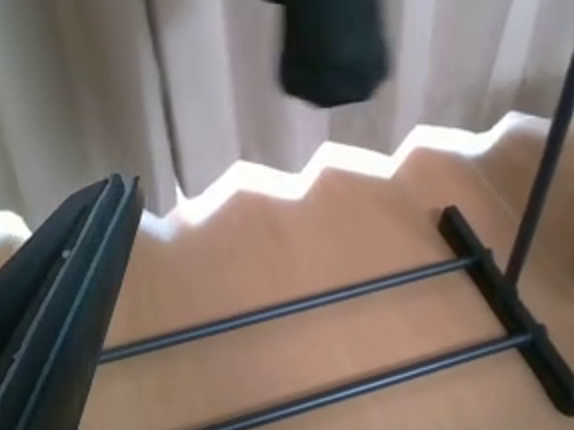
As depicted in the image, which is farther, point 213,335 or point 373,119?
point 373,119

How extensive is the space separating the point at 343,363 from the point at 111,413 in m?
0.329

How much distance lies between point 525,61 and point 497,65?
0.094m

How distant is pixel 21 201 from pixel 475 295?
747mm

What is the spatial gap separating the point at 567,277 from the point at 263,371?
1.743 ft

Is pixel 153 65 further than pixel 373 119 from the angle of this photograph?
No

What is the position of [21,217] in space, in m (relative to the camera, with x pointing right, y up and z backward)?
(-0.435, -0.004, -1.107)

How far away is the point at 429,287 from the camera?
1061 millimetres

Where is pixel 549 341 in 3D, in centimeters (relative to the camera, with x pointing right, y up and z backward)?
(38.3, -18.5, -93.6)

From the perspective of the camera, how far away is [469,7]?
1.157 m

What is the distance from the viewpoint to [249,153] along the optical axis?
1.213 metres

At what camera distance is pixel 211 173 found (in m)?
1.181

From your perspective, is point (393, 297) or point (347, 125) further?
point (347, 125)

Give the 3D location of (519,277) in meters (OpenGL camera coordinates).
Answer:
(0.353, -0.095, -0.978)

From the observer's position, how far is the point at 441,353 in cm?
96.3

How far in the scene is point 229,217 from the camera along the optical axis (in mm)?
1201

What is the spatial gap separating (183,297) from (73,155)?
0.946 ft

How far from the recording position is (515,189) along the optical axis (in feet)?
4.082

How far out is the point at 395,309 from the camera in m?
1.028

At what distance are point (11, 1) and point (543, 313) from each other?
35.22 inches

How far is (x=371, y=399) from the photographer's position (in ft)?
2.991
